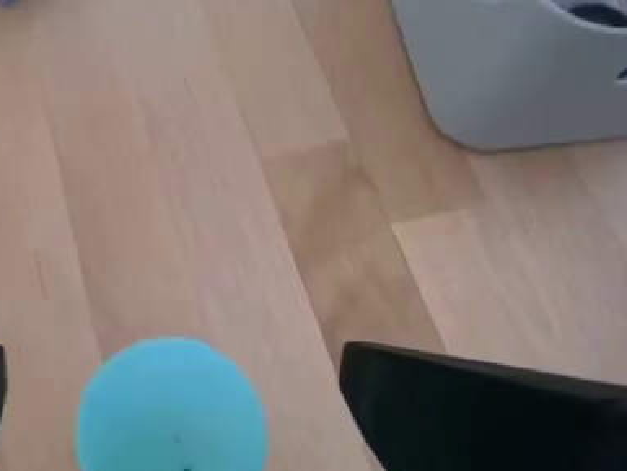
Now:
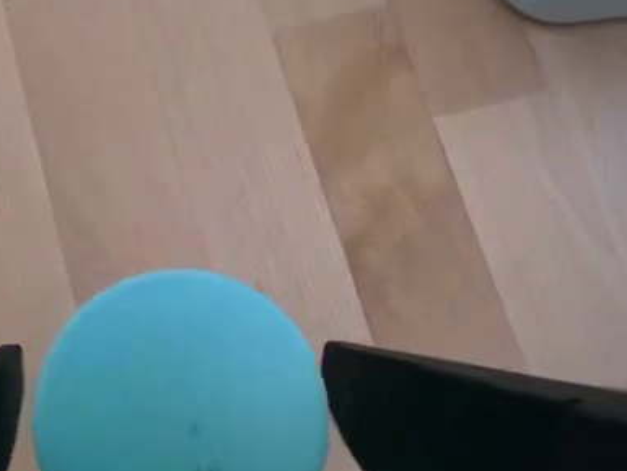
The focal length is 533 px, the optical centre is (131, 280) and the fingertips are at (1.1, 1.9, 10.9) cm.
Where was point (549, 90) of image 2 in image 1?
[488, 202]
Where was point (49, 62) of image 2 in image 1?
[87, 185]
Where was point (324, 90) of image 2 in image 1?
[303, 204]
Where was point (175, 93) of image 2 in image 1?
[184, 207]
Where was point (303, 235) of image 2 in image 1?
[287, 317]
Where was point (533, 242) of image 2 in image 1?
[481, 324]
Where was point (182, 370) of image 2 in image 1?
[171, 400]
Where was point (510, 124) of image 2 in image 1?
[457, 229]
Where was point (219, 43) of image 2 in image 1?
[218, 169]
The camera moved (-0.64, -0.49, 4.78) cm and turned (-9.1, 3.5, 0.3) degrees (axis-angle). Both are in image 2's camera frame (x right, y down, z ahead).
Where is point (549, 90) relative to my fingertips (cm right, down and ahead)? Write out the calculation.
Same point in image 1: (488, 202)
Lens distortion: small
Without the rotation = (488, 202) rotated by (9.1, -3.5, -0.3) degrees = (454, 116)
Parallax in x = 454 - 549 = -95 px
Pixels from centre = 454 - 131 = 323 px
Depth = (focal length * move right - pixels from centre * move ahead) / parallax = (533 * (-0.64) - 323 * 4.78) / (-95) = (-341.12 - 1543.94) / (-95) = -1885.06 / (-95) = 19.8 cm
Right of the camera ~ 15.8 cm
Down from the camera ~ -7.1 cm
Offset = (right, down, depth) - fingertips = (15.8, -7.1, 19.8) - (1.1, 1.9, 10.9) = (14.7, -9.0, 8.9) cm
If I closed now, would that point be between the fingertips? no
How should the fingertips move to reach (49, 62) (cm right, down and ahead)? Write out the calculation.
Same point in image 1: (87, 185)
Lens distortion: small
Without the rotation = (87, 185) rotated by (9.1, -3.5, -0.3) degrees = (51, 94)
Parallax in y = 94 - 62 = 32 px
Pixels from centre = 94 - 280 = -186 px
Depth = (focal length * move down - pixels from centre * move ahead) / parallax = (533 * (-0.49) - (-186) * 4.78) / 32 = (-261.17 - (-889.08)) / 32 = 627.91 / 32 = 19.6 cm
Right of the camera = (x - centre x) * depth / focal length = (49 - 131) * 19.6 / 533 = -3.0 cm
Down from the camera = (y - centre y) * depth / focal length = (62 - 280) * 19.6 / 533 = -8.0 cm
Offset = (right, down, depth) - fingertips = (-3.0, -8.0, 19.6) - (1.1, 1.9, 10.9) = (-4.1, -9.9, 8.7) cm
If I closed now, would that point be between the fingertips? no
